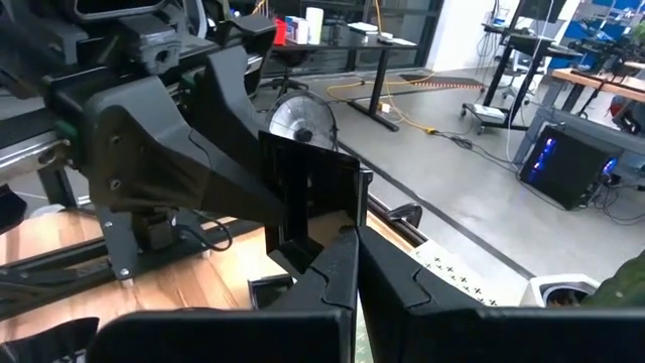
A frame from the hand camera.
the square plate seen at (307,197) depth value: 133 mm
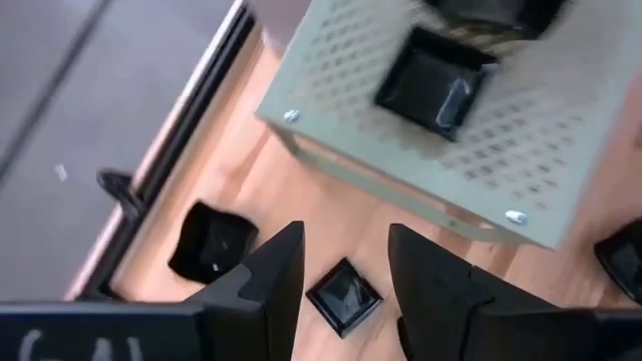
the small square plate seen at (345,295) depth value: 356 mm
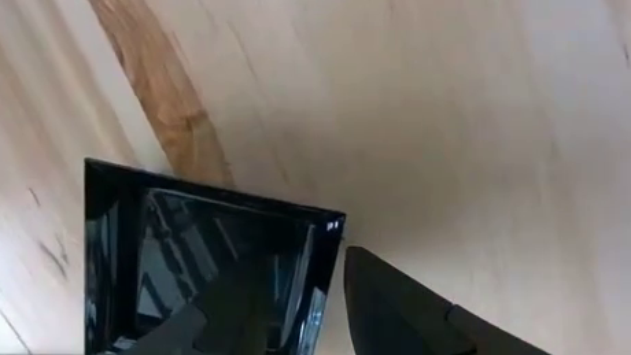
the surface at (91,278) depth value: 112 mm
